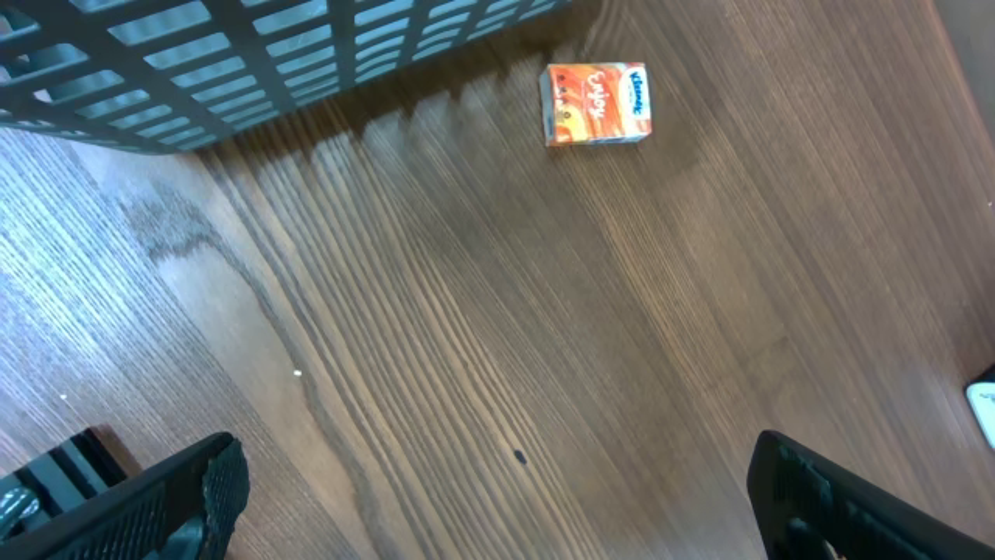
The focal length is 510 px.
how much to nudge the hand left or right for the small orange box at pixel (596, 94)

right by 67 mm

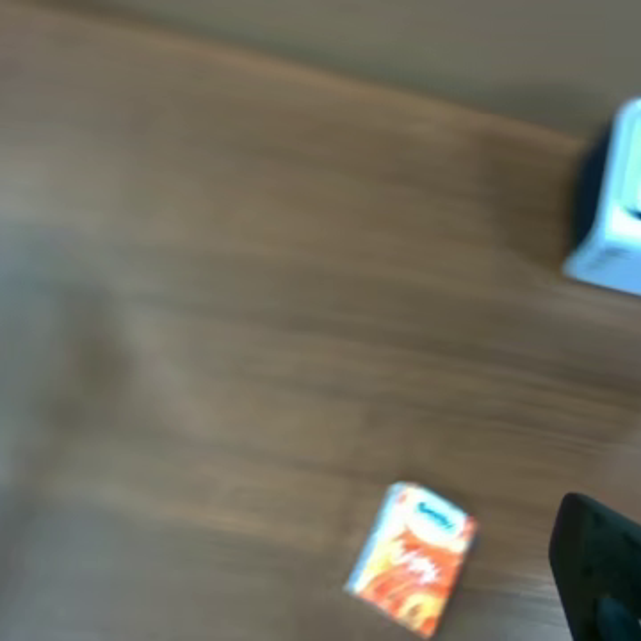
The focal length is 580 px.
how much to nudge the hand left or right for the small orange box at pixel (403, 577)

right by 83 mm

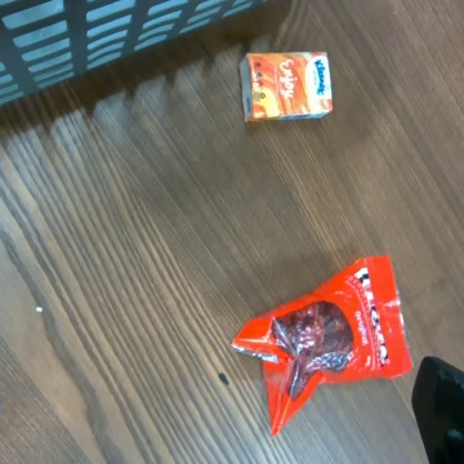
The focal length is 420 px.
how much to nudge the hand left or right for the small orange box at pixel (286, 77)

right by 67 mm

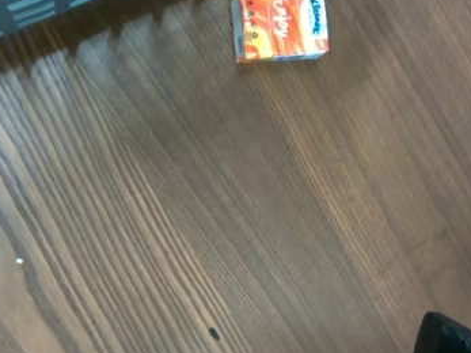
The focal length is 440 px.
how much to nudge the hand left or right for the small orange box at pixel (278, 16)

right by 65 mm

